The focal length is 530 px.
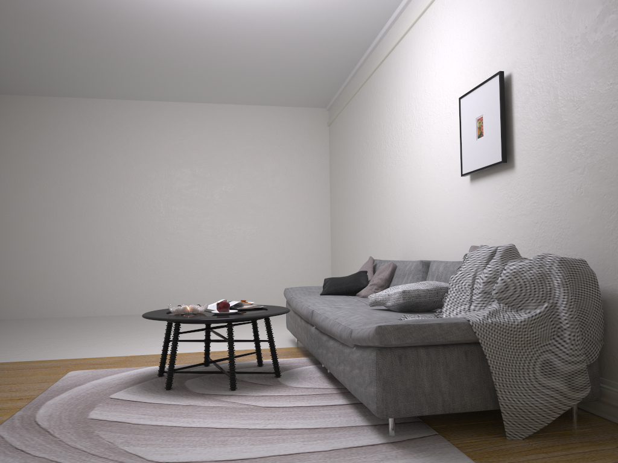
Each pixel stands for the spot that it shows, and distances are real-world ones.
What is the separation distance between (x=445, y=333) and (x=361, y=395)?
503mm

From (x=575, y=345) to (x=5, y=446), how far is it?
2.44m

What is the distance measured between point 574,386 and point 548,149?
1.32 meters

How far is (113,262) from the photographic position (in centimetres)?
788

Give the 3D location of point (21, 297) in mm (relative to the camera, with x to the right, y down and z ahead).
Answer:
(-4388, 930, 7594)

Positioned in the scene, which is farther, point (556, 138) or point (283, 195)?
point (283, 195)

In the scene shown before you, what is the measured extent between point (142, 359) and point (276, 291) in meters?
4.18

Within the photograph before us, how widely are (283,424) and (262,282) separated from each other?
5.91 meters

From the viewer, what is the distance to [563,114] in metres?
2.82

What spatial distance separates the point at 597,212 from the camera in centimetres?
257

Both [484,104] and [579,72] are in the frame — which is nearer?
[579,72]

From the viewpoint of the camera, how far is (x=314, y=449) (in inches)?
84.2

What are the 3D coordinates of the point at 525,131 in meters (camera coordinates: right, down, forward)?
(1.16, -0.59, 3.16)

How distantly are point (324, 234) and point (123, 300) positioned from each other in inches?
125

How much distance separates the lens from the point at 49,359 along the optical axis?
4.35m

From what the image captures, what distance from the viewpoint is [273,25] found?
556 cm

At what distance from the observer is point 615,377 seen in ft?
8.07

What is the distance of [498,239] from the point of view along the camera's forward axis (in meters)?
3.48

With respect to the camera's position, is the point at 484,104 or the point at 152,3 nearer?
the point at 484,104

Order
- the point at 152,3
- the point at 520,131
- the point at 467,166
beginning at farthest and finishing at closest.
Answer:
the point at 152,3
the point at 467,166
the point at 520,131

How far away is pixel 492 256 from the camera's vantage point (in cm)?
267

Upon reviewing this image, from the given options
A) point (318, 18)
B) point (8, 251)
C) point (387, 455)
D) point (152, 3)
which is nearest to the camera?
point (387, 455)

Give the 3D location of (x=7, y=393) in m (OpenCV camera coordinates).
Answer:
(-1.92, 0.96, 3.18)
